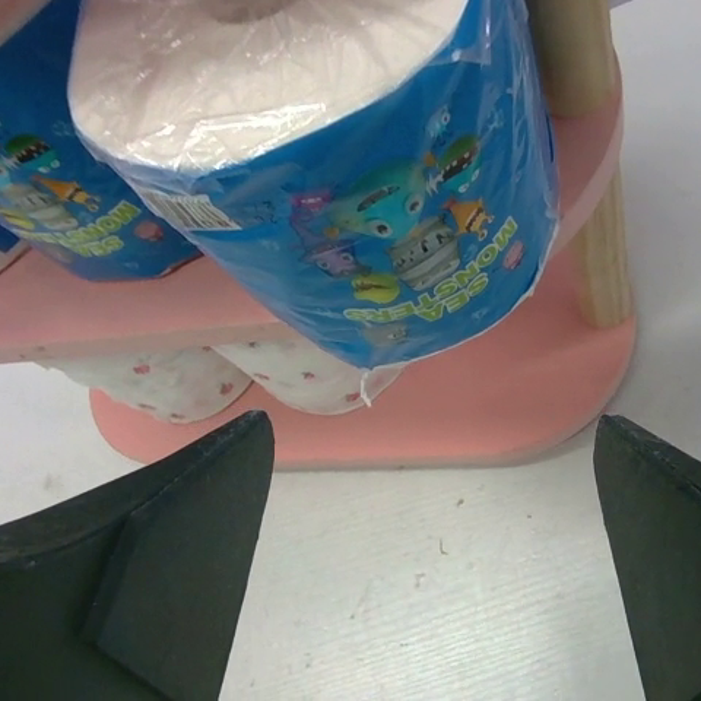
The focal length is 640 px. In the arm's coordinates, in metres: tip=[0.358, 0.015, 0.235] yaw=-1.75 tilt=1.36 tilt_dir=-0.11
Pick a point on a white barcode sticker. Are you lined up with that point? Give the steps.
White barcode sticker: at (184, 211)
Going straight down, the gripper lands at: (562, 569)
Error right in the image ≈ -0.039 m
Error up in the image ≈ 0.035 m
Image right, in the arm's axes = (cos(yaw), sin(yaw)) = (cos(-1.75), sin(-1.75)) = (-0.178, -0.984)
Image up, in the arm's axes = (-sin(yaw), cos(yaw)) = (0.984, -0.178)
Move = error right * image right + error up * image up = -0.039 * (-0.178, -0.984) + 0.035 * (0.984, -0.178) = (0.041, 0.032) m
New position = tip + move = (0.358, 0.015) + (0.041, 0.032) = (0.399, 0.047) m
Distance to move = sqrt(0.041^2 + 0.032^2) = 0.052 m
Lined up (within 0.02 m)? 0.052 >= 0.02, so no
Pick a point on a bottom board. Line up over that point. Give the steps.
Bottom board: at (482, 408)
Going straight down, the gripper lands at: (562, 569)
Error right in the image ≈ -0.035 m
Error up in the image ≈ 0.088 m
Image right, in the arm's axes = (cos(yaw), sin(yaw)) = (cos(-1.75), sin(-1.75)) = (-0.178, -0.984)
Image up, in the arm's axes = (-sin(yaw), cos(yaw)) = (0.984, -0.178)
Move = error right * image right + error up * image up = -0.035 * (-0.178, -0.984) + 0.088 * (0.984, -0.178) = (0.093, 0.019) m
New position = tip + move = (0.358, 0.015) + (0.093, 0.019) = (0.451, 0.034) m
Distance to move = sqrt(0.093^2 + 0.019^2) = 0.095 m
Lined up already (within 0.02 m)? 0.095 >= 0.02, so no
